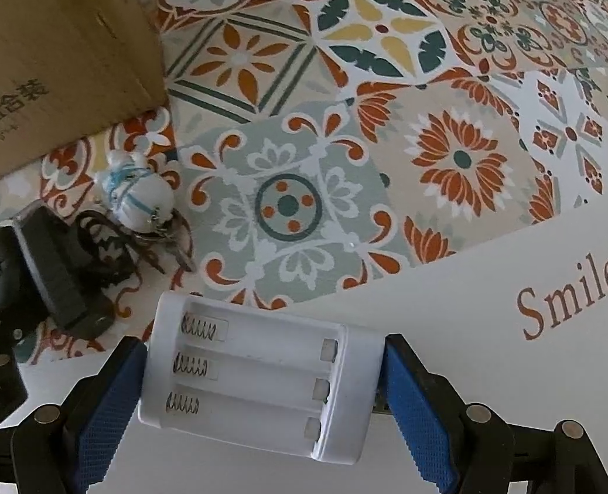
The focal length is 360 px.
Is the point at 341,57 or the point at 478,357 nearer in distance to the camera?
the point at 478,357

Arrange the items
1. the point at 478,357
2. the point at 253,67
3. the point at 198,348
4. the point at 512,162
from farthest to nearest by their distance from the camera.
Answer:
the point at 253,67 → the point at 512,162 → the point at 478,357 → the point at 198,348

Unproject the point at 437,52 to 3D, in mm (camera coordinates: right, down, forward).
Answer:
(85, -118, 188)

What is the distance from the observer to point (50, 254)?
132 millimetres

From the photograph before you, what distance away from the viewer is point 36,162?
17.7cm

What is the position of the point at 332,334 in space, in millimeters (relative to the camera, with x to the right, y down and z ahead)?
(9, 28, 112)

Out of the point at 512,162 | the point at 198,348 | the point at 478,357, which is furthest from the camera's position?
the point at 512,162

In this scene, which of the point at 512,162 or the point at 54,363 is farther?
the point at 512,162

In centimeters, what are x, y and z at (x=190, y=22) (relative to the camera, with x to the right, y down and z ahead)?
(-7.3, -15.4, 20.3)

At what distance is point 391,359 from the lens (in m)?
0.106

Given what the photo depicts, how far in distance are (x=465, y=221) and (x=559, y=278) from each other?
0.061m

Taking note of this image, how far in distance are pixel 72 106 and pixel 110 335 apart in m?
0.119

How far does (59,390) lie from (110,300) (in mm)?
58

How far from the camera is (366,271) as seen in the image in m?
0.154

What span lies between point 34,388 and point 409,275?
19.7cm

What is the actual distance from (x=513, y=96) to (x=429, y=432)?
0.196 m

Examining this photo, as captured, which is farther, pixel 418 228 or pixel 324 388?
pixel 418 228

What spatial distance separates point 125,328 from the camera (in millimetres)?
150

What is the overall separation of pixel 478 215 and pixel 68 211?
213mm

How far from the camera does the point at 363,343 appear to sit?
110 millimetres

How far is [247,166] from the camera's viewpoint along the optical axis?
0.169m

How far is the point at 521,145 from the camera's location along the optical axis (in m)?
0.169

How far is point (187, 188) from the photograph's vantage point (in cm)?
16.7
